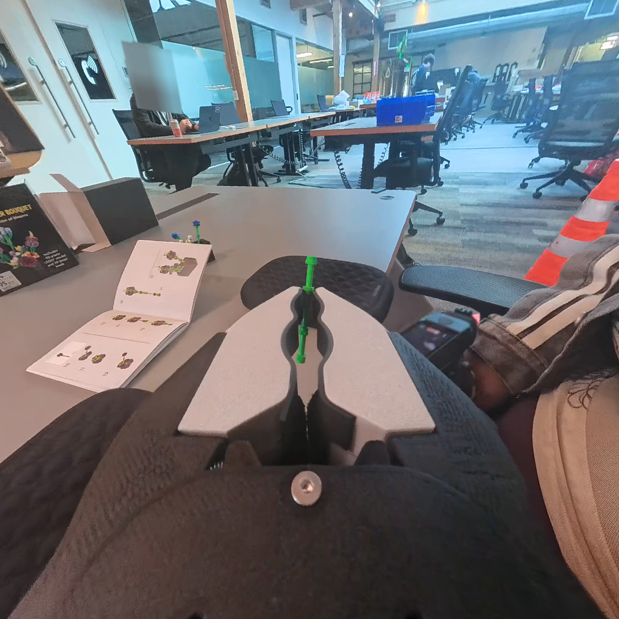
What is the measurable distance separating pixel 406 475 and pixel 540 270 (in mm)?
1283

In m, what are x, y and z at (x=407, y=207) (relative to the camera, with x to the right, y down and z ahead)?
(0.217, -0.227, 0.577)

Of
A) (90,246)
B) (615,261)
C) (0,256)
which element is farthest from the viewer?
(90,246)

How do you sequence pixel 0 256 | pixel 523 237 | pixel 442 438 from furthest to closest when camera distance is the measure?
pixel 523 237 → pixel 0 256 → pixel 442 438

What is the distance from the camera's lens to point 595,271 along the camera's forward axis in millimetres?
218

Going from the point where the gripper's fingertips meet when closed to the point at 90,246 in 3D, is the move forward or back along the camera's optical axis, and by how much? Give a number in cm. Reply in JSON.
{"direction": "forward", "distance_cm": 37.4}

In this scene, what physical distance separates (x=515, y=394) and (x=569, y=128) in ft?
11.164

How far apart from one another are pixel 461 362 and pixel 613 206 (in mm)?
1032

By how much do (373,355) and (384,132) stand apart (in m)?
1.909

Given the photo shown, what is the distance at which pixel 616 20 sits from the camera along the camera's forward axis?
3932 mm

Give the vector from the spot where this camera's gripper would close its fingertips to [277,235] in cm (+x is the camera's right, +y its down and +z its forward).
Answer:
(-6.1, -13.4, 35.9)

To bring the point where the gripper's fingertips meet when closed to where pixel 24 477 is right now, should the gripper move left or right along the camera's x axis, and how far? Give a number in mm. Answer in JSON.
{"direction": "left", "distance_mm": 176}

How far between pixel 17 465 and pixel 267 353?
21.1 centimetres

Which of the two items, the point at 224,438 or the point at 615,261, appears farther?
the point at 615,261

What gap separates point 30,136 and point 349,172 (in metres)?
4.025

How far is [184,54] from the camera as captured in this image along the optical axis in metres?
4.401

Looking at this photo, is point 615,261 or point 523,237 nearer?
point 615,261

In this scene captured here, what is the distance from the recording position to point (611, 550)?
13.6cm

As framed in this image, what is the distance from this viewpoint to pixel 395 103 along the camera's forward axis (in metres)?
1.460

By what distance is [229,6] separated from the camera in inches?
136.39

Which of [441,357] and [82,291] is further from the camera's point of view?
[82,291]

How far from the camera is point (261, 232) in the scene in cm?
51.9

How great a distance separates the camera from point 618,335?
0.177 metres

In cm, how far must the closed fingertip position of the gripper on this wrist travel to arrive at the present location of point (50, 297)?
43.8

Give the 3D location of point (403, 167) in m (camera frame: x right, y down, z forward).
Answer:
(0.703, -1.059, 1.942)

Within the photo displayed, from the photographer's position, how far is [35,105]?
3347 millimetres

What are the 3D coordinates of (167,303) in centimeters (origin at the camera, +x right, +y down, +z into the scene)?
(-17.1, -0.8, 31.2)
